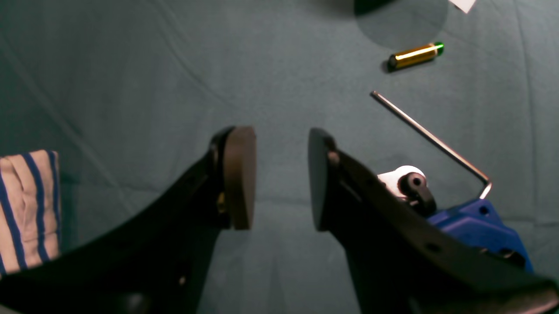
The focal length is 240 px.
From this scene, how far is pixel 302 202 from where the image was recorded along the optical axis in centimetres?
21.6

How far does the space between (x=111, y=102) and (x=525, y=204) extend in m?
0.404

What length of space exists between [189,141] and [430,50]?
24.6cm

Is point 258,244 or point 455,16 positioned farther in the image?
point 455,16

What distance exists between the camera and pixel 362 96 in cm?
23.2

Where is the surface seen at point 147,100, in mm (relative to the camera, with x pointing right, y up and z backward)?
(-125, 54, -227)

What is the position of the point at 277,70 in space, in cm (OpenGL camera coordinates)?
(-0.2, 8.5, -23.4)

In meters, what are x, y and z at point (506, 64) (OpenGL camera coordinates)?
(0.233, 0.095, -0.242)

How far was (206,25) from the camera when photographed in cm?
23.9

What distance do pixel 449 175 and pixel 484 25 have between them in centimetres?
16.7

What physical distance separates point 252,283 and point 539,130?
31.3cm

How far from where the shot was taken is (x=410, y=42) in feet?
0.794

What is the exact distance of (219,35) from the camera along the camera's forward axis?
0.238 meters

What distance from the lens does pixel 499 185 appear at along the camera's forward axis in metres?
0.223

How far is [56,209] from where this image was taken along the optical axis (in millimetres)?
193

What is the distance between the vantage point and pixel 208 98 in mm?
228

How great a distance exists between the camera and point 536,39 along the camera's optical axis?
0.812 ft

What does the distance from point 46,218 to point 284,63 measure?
0.785ft

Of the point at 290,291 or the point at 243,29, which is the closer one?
the point at 290,291

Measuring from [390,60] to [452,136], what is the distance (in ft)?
0.308
